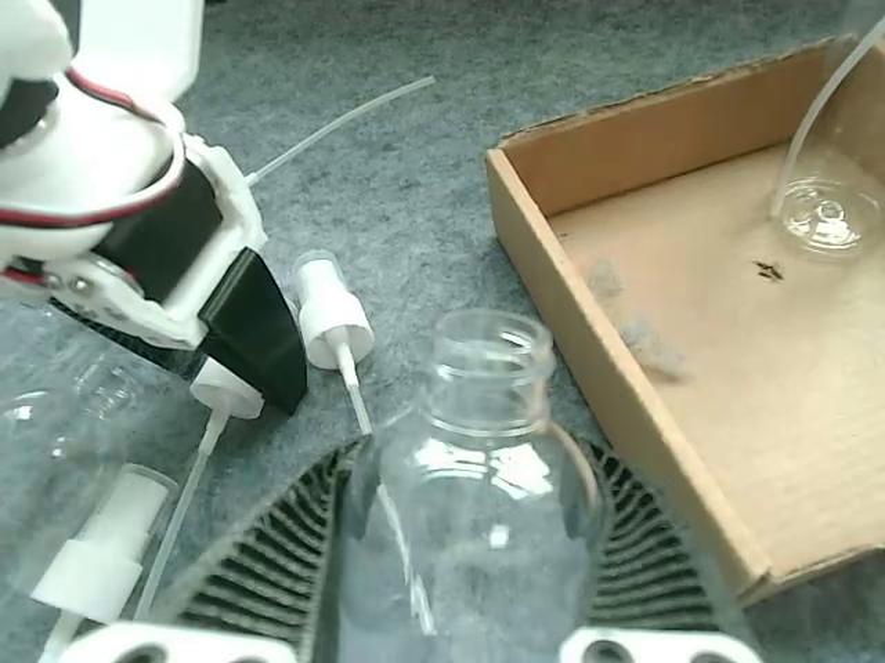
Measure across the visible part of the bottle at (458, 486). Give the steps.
Actual span ~ 4.1 cm
Opposite edges: (347, 486), (598, 486)
Apparent span = 598 - 347 = 251 px
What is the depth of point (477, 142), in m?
0.281
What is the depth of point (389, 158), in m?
0.280
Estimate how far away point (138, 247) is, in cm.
13.9
